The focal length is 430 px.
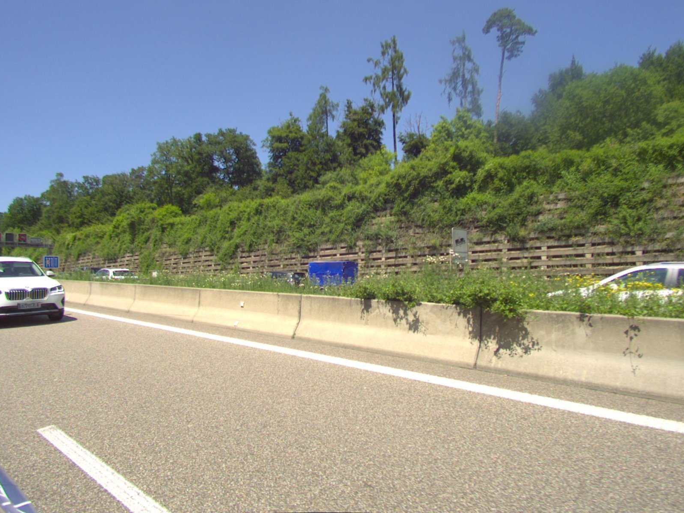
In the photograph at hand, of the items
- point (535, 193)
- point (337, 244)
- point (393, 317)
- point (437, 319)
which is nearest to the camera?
point (437, 319)

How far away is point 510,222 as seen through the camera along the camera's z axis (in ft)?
94.9

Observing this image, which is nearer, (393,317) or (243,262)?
(393,317)

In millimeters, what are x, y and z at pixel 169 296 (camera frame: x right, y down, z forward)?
(-4621, 1029, 11236)

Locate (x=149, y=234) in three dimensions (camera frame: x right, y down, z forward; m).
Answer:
(-28.24, -3.16, 61.60)

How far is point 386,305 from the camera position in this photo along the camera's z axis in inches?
271

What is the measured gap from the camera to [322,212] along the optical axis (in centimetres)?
4001

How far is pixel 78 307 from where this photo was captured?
564 inches

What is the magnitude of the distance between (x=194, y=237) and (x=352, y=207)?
989 inches

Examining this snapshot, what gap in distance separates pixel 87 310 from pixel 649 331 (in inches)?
573

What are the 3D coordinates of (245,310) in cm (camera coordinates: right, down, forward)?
(-209, 113, 912)

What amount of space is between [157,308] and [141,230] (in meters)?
56.9

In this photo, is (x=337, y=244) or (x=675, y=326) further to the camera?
(x=337, y=244)

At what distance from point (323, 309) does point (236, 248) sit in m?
41.1

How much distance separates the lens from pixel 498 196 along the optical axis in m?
30.0

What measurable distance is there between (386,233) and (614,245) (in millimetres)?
15131

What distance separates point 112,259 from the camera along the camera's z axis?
67.5 metres

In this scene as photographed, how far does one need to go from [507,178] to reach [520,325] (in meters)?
26.2

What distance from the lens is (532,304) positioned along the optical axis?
5565 mm

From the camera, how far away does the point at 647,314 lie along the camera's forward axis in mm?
4800

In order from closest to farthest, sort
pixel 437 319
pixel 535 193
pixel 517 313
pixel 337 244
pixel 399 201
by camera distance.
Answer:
pixel 517 313
pixel 437 319
pixel 535 193
pixel 399 201
pixel 337 244

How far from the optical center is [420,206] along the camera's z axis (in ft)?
110
